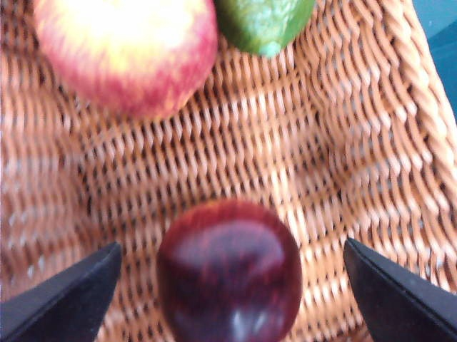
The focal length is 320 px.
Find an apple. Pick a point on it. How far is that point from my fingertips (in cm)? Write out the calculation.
Where the fingertips would meet: pixel (236, 249), depth ≈ 12.3 cm
Apple: pixel (133, 56), depth ≈ 11.3 cm
Ahead = object depth − fingertip depth = 11.3 − 12.3 = -1.0 cm
Right of the fingertips ≈ -3.6 cm
Down from the fingertips ≈ -7.0 cm
Straight-line distance = √(ahead² + right² + down²) = √((-1.0)² + (-3.6)² + (-7.0)²) = 7.9 cm
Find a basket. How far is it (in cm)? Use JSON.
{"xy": [332, 132], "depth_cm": 17.2}
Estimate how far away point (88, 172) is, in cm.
17.0
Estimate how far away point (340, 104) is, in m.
0.163
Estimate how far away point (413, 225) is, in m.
0.145
